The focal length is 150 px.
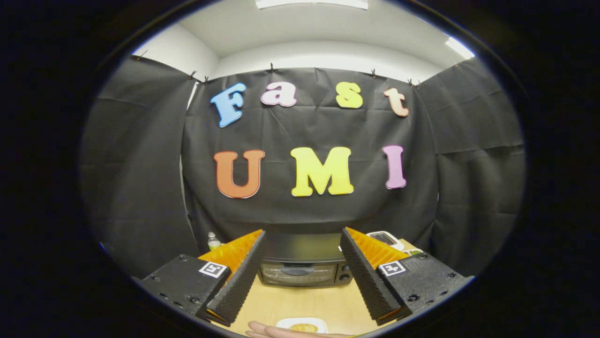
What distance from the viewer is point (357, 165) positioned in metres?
0.856

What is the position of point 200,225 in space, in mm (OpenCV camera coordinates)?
(-671, 373, 778)

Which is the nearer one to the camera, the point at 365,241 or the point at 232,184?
the point at 365,241

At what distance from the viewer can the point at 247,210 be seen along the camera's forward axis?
0.792 m

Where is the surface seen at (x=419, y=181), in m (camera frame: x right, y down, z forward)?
(0.804, 0.052, 0.843)

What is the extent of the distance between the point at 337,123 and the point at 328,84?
0.379m

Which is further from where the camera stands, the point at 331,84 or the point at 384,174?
the point at 331,84

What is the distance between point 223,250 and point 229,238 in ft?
2.838

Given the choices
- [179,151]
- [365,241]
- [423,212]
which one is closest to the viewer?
[365,241]

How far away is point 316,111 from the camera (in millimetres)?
885

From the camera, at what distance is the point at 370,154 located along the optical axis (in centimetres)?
86.4

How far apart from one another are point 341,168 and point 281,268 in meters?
0.659

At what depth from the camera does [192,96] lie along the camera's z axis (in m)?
0.788

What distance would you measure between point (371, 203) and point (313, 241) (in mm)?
449

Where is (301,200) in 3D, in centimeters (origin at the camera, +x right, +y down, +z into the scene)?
(-1.5, 15.3, 81.5)

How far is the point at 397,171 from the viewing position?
32.49 inches

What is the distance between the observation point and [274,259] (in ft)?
1.344

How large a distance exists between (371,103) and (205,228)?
4.850 ft

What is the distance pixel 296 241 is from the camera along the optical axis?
55.6 cm

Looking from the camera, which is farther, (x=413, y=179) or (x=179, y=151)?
(x=413, y=179)

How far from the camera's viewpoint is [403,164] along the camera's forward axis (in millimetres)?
837

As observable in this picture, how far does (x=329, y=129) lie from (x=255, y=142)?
1.484 feet

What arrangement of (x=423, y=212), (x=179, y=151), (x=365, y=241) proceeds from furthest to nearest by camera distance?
1. (x=423, y=212)
2. (x=179, y=151)
3. (x=365, y=241)
